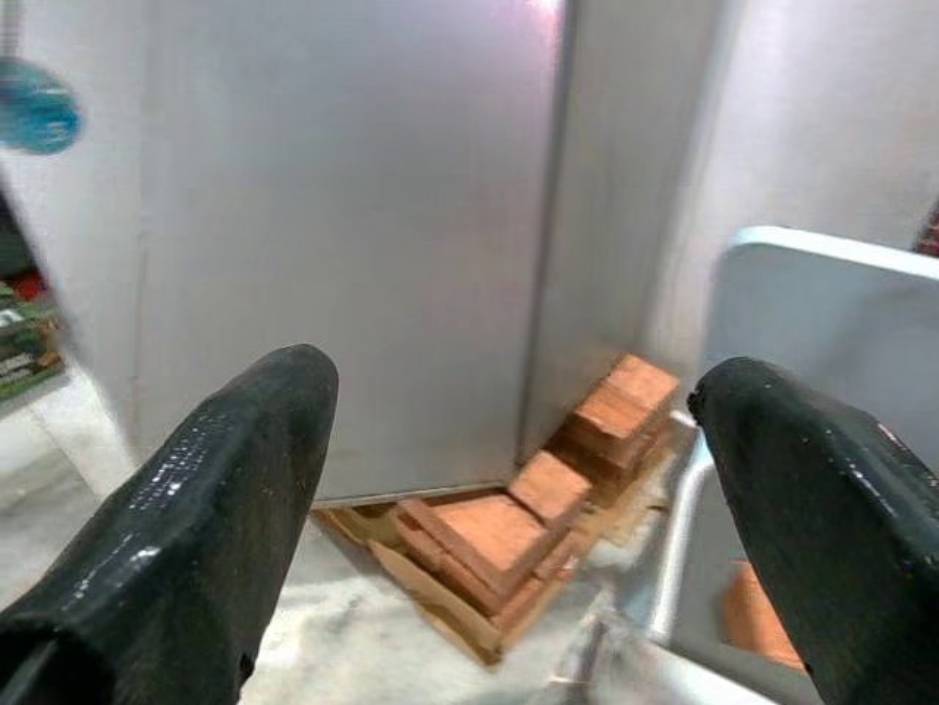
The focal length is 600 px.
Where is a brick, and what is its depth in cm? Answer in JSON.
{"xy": [549, 488], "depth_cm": 80.8}
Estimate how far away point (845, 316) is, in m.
0.47
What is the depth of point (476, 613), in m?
0.79
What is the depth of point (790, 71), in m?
0.76
